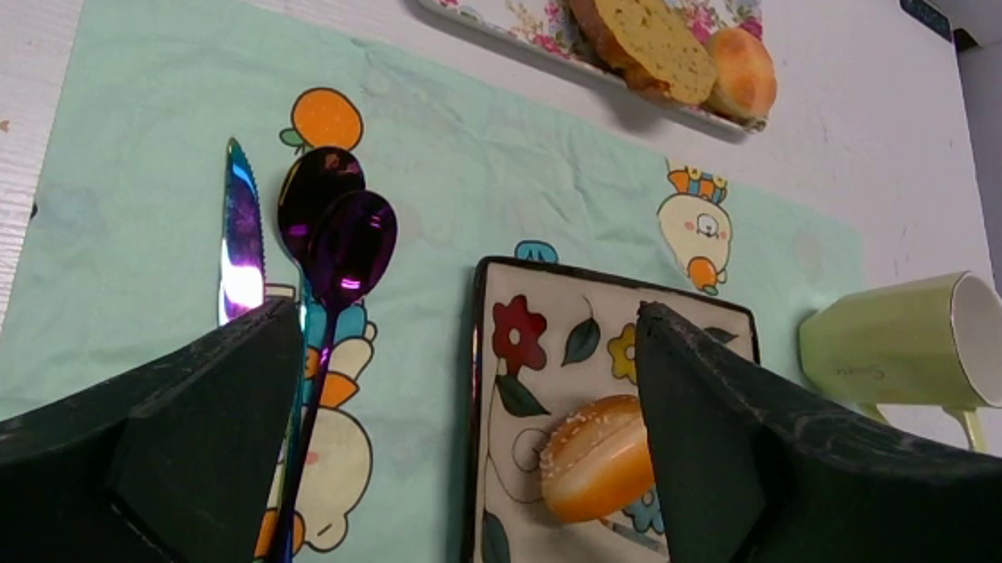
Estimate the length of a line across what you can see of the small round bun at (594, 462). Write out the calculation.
Actual size ≈ 5.1 cm
Edges: (581, 409), (607, 513)
Size in pixels = sqrt((607 - 581)^2 + (513 - 409)^2) = 107 px
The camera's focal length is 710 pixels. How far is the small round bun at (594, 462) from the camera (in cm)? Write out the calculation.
Distance from the camera = focal length * actual size / size in pixels = 710 * 5.1 / 107 = 33.8 cm
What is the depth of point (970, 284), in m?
0.434
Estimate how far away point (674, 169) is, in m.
0.472
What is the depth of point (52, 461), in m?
0.066
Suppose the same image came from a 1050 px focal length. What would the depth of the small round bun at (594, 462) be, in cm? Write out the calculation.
Distance from the camera = focal length * actual size / size in pixels = 1050 * 5.1 / 107 = 50.0 cm
